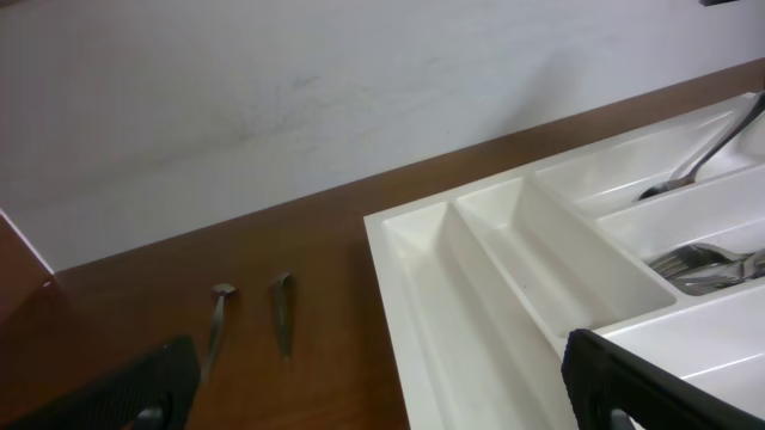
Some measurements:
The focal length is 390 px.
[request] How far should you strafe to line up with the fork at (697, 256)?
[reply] 24.2 cm to the right.
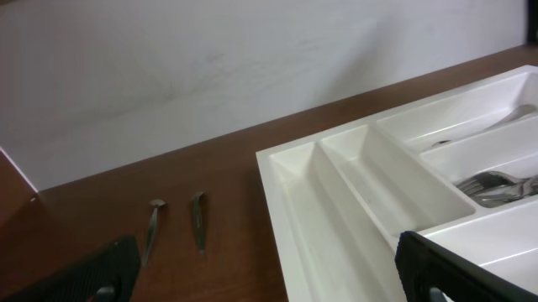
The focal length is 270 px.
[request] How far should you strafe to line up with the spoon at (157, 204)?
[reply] 18.6 cm to the left.
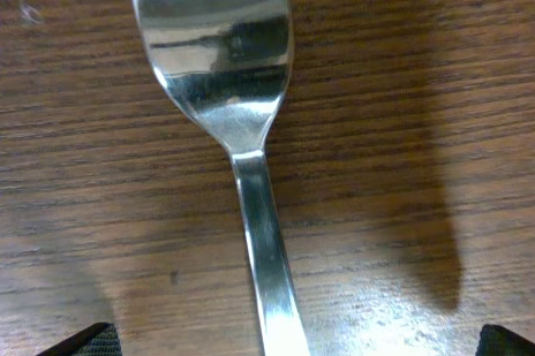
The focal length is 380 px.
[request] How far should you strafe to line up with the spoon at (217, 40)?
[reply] 1.4 cm to the left.
